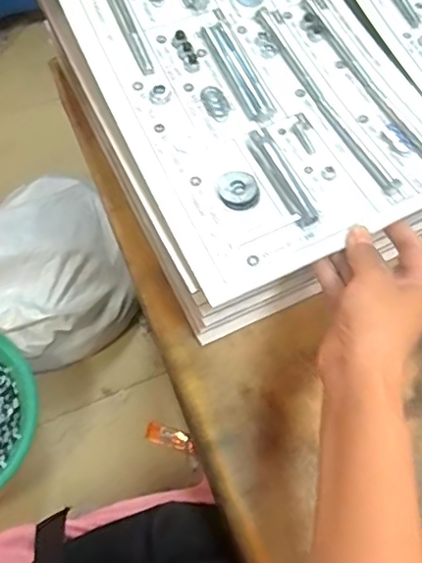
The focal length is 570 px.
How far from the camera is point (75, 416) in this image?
3.878ft

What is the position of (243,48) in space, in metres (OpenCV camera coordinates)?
(0.029, -0.204, 0.483)

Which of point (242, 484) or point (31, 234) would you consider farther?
point (31, 234)

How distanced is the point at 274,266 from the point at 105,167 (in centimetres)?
23.9

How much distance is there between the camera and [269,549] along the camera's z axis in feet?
1.439

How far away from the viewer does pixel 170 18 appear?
1.596 ft

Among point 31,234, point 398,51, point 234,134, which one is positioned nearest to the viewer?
point 234,134

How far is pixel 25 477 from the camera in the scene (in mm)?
1120

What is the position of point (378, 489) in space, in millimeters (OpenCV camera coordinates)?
(88, 109, 302)

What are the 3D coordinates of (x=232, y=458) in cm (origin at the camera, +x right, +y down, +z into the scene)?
(1.7, 14.2, 46.7)

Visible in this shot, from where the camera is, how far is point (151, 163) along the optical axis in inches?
17.57

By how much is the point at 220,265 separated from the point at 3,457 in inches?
31.48

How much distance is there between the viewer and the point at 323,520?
0.312 meters

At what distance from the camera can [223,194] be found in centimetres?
42.4

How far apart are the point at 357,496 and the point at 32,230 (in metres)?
0.919

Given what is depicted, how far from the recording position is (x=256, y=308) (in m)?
0.492

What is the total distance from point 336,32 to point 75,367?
0.926 metres

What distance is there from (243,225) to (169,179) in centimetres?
7.4

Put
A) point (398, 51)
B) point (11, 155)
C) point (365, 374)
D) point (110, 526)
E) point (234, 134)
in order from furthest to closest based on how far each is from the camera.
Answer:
point (11, 155)
point (398, 51)
point (110, 526)
point (234, 134)
point (365, 374)

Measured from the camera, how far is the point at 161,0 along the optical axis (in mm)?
495

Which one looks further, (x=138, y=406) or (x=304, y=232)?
(x=138, y=406)

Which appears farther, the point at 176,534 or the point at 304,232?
the point at 176,534

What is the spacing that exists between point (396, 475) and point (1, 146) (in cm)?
144.0
